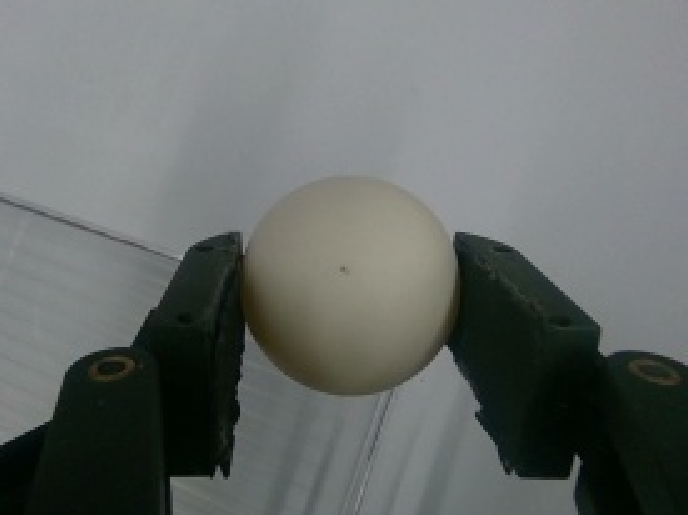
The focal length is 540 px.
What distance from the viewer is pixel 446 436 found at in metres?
0.234

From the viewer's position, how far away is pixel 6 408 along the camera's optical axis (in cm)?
25.0

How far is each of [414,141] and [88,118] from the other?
166mm

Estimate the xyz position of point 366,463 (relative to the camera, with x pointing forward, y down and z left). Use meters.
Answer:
(0.235, 0.088, -0.009)

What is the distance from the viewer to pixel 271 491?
0.775 ft

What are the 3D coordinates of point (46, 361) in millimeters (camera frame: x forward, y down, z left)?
(252, 50, 144)

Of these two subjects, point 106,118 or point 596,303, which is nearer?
point 596,303

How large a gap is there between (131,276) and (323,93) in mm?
128

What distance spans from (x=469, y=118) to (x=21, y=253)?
22.8cm

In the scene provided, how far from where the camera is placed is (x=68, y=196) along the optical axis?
0.861 ft

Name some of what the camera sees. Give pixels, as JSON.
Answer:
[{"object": "ball", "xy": [349, 283]}]

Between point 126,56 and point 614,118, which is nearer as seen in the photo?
point 614,118

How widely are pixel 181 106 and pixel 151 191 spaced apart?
46mm

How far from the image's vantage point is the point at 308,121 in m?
0.257

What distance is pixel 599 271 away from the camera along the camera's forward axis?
238 mm

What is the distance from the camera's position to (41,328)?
254mm

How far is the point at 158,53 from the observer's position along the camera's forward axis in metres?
0.269
